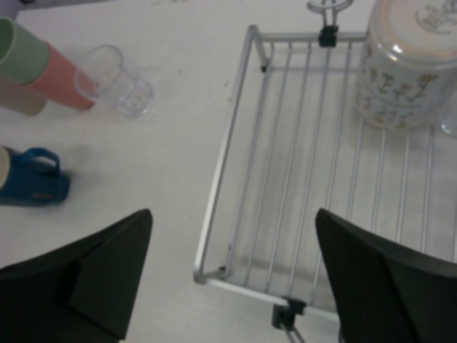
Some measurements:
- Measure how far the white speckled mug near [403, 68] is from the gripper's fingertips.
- 16.5 centimeters
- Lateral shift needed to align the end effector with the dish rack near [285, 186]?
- 6.7 centimeters right
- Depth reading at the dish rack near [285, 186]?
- 36.0 centimeters
